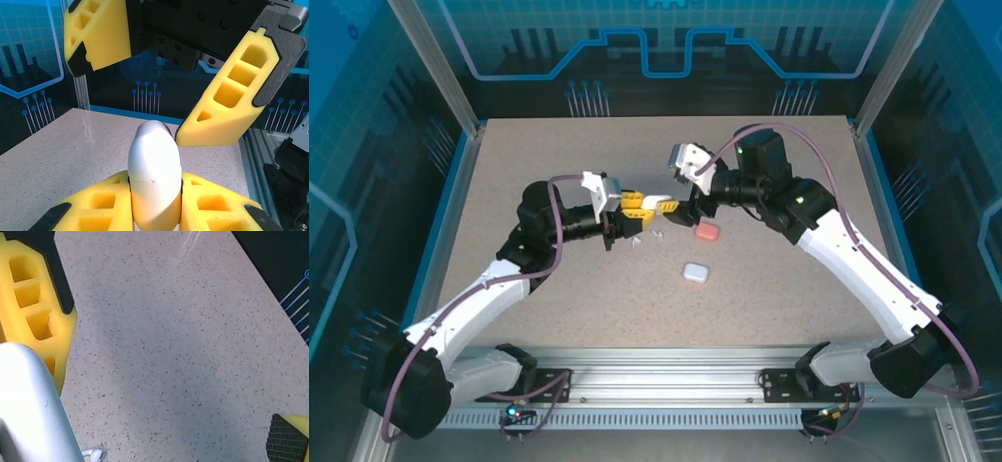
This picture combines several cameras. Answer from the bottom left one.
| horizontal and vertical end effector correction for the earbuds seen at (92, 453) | 4 centimetres left, then 26 centimetres down. |
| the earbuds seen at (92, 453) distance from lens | 41 centimetres. |
